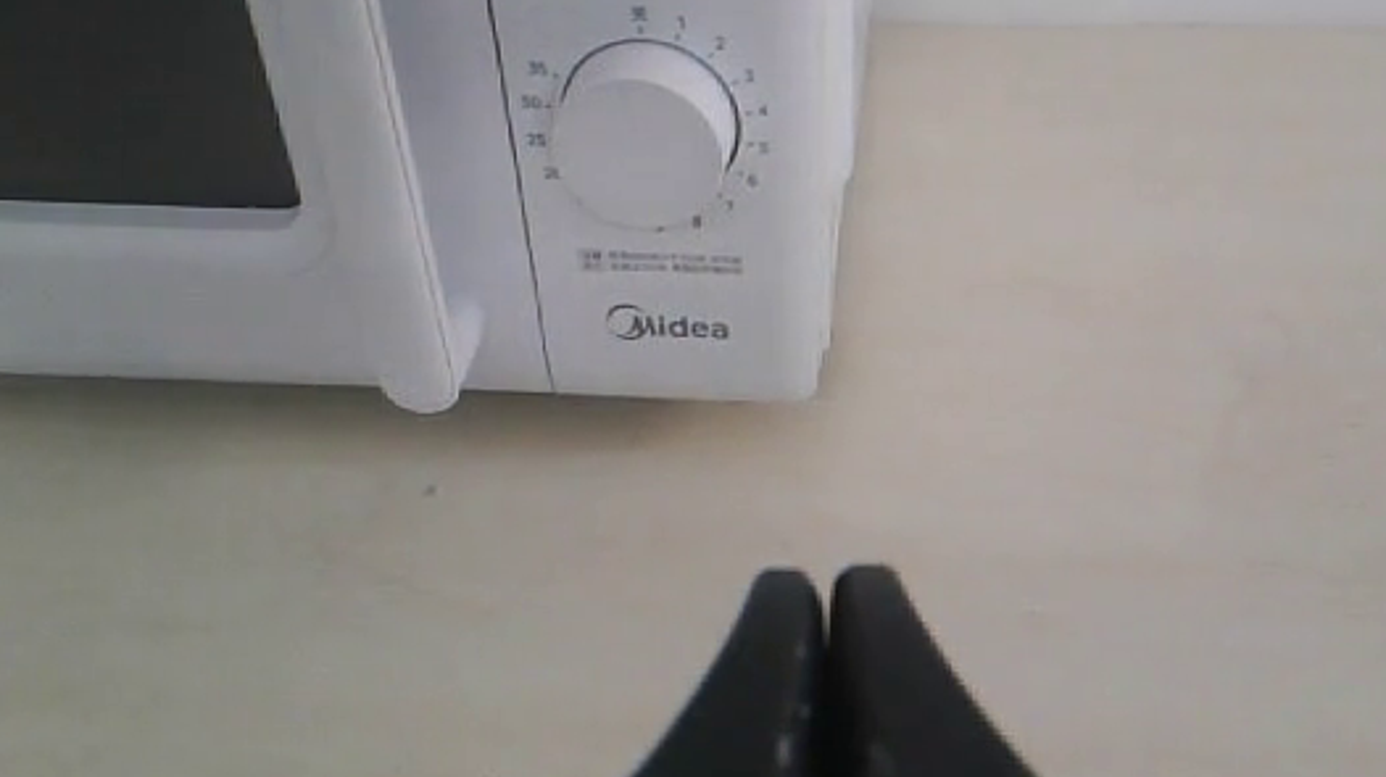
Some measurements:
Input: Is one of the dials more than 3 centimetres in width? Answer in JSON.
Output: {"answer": true}
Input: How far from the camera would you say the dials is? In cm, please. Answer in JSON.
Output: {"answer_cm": 32.4}
